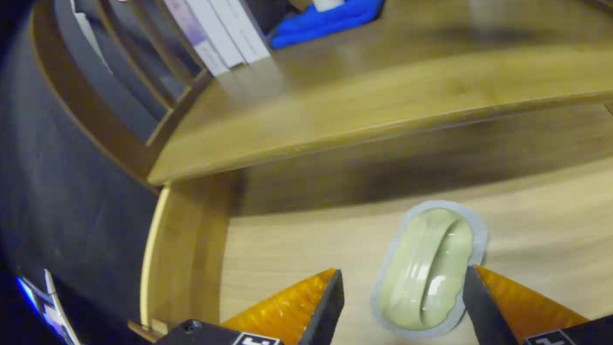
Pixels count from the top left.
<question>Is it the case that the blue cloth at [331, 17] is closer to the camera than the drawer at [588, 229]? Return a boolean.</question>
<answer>False</answer>
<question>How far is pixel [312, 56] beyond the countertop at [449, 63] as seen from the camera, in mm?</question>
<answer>101</answer>
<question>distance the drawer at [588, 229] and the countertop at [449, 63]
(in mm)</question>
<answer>205</answer>
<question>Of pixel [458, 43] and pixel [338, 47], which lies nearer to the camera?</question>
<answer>pixel [458, 43]</answer>
